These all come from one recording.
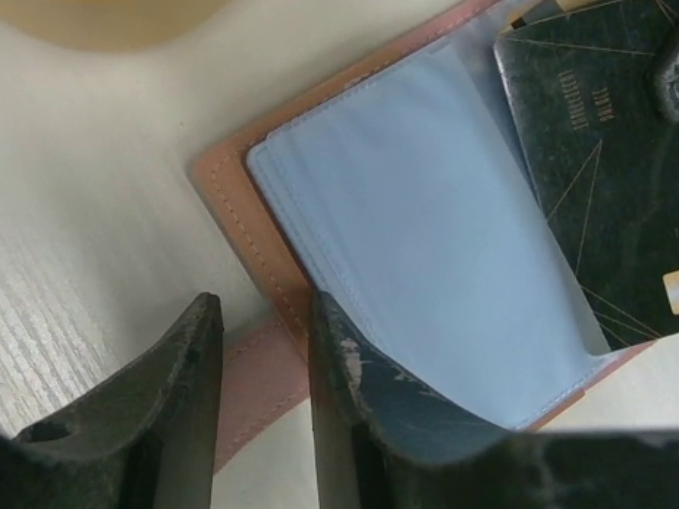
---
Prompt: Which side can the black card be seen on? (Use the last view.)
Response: Right.

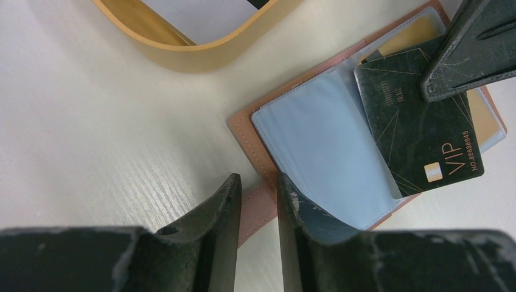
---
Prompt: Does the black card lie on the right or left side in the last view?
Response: Right.

